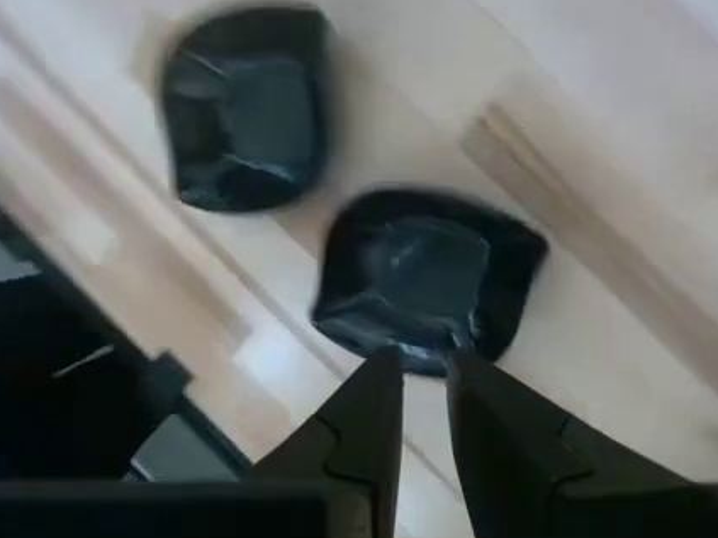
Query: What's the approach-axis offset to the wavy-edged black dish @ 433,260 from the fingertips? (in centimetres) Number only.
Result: 12
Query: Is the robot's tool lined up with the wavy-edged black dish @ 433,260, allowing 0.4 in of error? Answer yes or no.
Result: no
